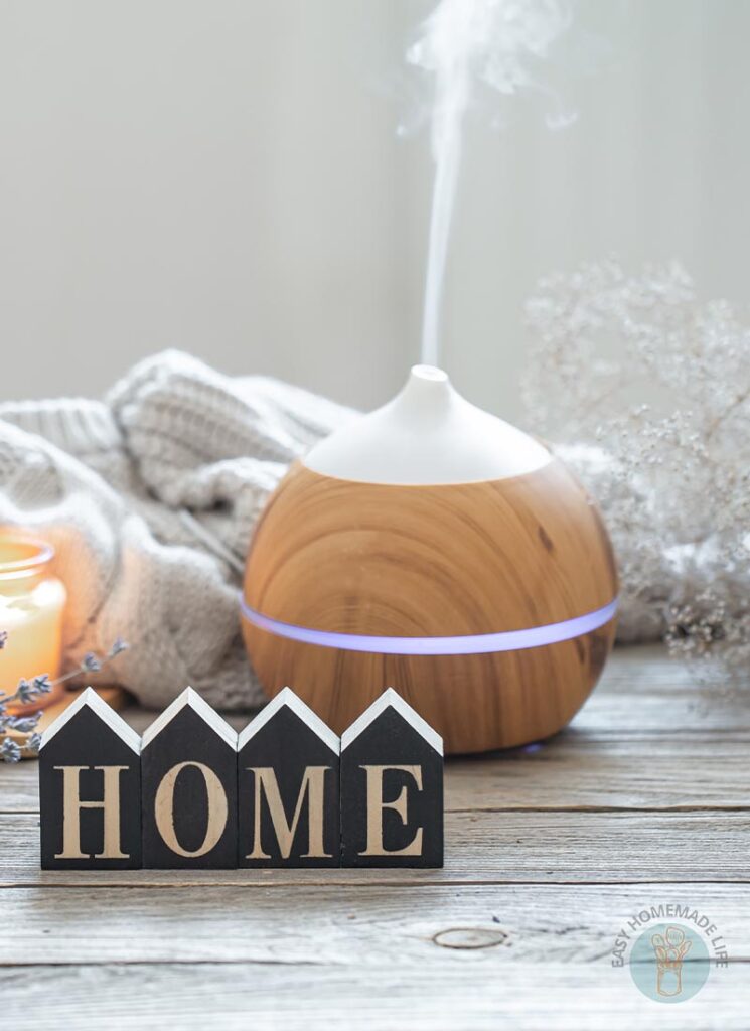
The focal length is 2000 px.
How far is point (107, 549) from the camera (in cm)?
96.8
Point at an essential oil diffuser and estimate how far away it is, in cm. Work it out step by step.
Pixel: (434, 573)
Edge pixels: (261, 518), (613, 635)
Size in pixels = √((613 − 261)² + (635 − 518)²) = 371 px
Actual size ≈ 16.4 cm
Distance from the camera = focal length × actual size ÷ size in pixels = 2000 × 16.4 ÷ 371 = 88.4 cm
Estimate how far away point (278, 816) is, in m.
0.793
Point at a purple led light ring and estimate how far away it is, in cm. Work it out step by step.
Pixel: (435, 642)
Edge pixels: (253, 624), (611, 617)
Size in pixels = √((611 − 253)² + (624 − 617)²) = 358 px
Actual size ≈ 15.7 cm
Distance from the camera = focal length × actual size ÷ size in pixels = 2000 × 15.7 ÷ 358 = 87.7 cm
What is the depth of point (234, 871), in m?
0.797
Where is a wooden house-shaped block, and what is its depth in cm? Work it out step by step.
Pixel: (89, 788)
Edge pixels: (87, 688), (91, 867)
Size in pixels = √((91 − 87)² + (867 − 688)²) = 179 px
Actual size ≈ 7.1 cm
Distance from the camera = focal length × actual size ÷ size in pixels = 2000 × 7.1 ÷ 179 = 79.3 cm
